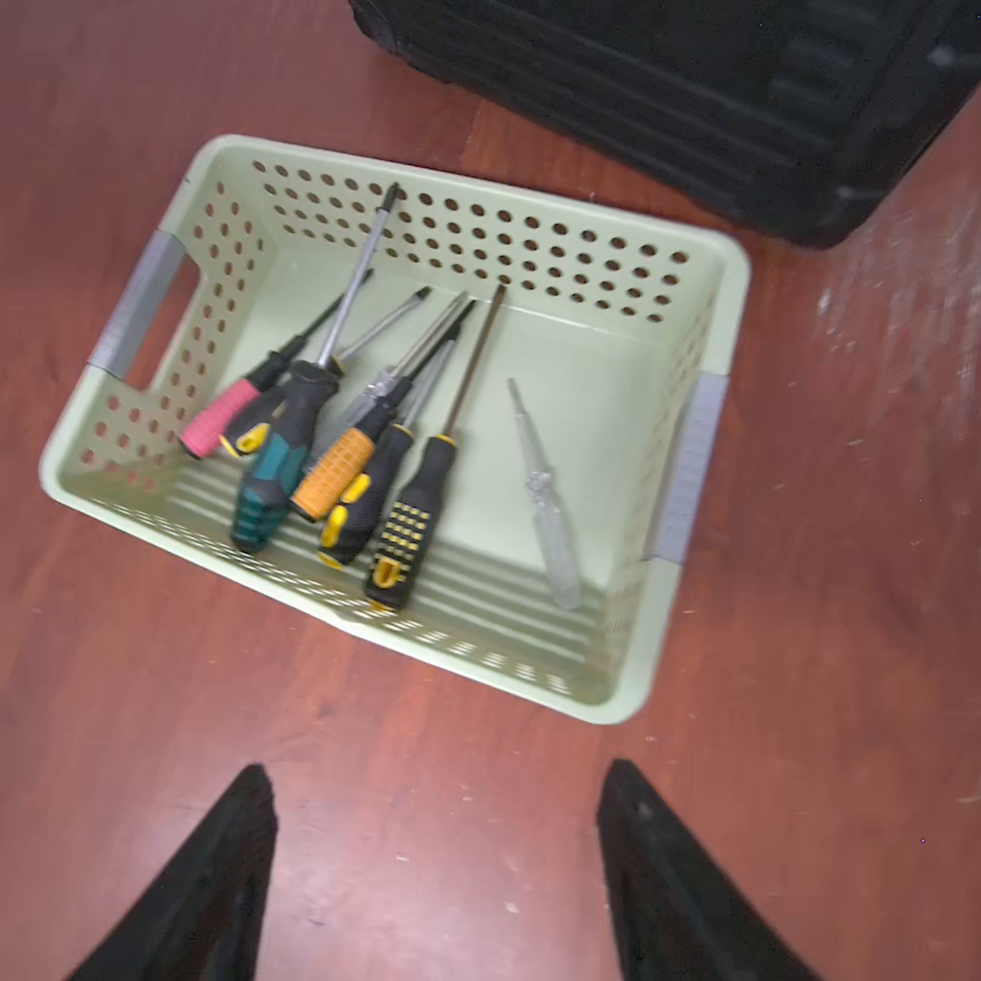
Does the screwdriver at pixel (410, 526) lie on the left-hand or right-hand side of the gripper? left
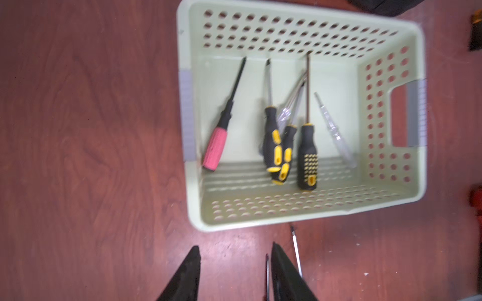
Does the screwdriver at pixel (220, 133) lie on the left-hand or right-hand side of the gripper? left
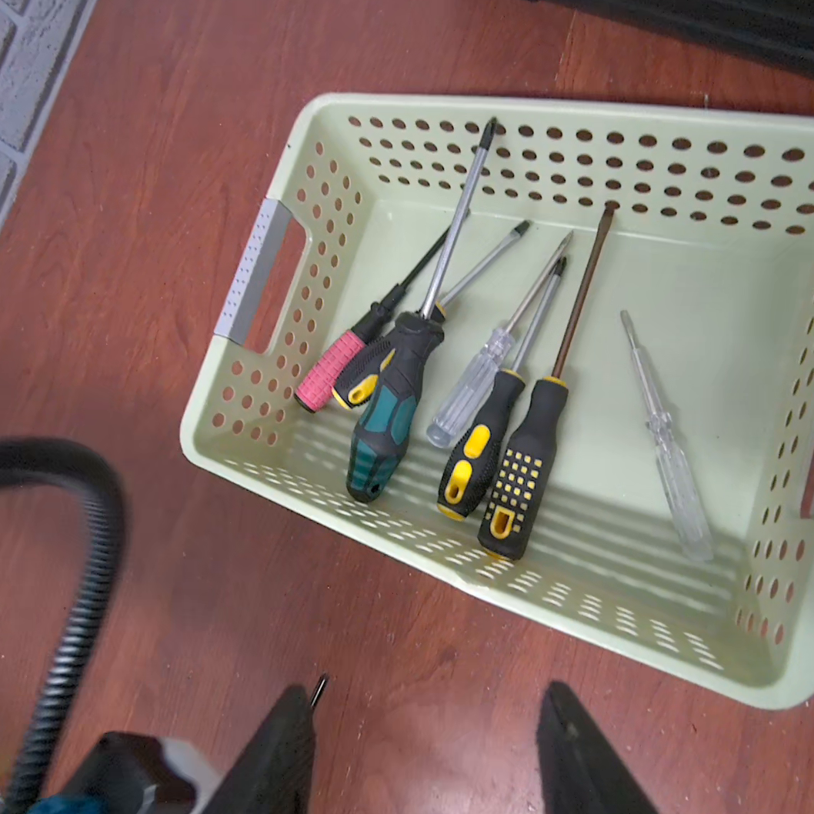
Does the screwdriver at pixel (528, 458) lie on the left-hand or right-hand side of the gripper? right
